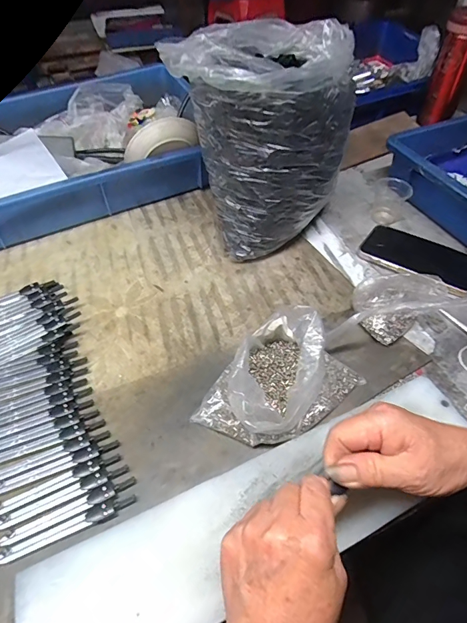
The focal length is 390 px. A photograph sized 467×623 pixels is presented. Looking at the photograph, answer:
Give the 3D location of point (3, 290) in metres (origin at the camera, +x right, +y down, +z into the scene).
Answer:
(-0.292, -0.027, 0.498)

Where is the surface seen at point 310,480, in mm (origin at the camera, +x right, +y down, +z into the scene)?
(53, 115, 268)

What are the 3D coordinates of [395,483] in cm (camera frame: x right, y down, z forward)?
(10.7, 11.3, 25.9)

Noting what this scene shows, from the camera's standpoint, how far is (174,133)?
1.738 ft

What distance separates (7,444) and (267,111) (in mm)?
409

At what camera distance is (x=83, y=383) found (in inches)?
16.24

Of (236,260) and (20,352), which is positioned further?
(236,260)

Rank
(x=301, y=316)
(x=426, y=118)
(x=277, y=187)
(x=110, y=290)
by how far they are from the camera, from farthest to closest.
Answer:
(x=426, y=118)
(x=110, y=290)
(x=277, y=187)
(x=301, y=316)

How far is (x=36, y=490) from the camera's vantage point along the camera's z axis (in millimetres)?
343

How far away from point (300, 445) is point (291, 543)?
0.464ft

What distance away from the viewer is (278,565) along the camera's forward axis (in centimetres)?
22.0

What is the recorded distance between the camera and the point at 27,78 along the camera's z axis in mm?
2121

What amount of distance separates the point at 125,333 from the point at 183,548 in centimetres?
23.3

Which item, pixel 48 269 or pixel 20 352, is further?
pixel 48 269

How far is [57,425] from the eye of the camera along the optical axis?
0.378 metres

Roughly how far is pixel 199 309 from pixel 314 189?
0.201 metres

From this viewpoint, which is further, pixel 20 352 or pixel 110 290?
pixel 110 290

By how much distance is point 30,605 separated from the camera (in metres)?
0.286

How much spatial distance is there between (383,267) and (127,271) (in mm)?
335

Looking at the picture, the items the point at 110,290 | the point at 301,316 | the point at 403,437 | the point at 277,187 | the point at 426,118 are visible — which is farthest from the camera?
the point at 426,118

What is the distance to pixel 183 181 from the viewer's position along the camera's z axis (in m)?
0.598

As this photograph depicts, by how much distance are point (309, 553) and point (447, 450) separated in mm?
116

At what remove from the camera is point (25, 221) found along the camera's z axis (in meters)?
0.518
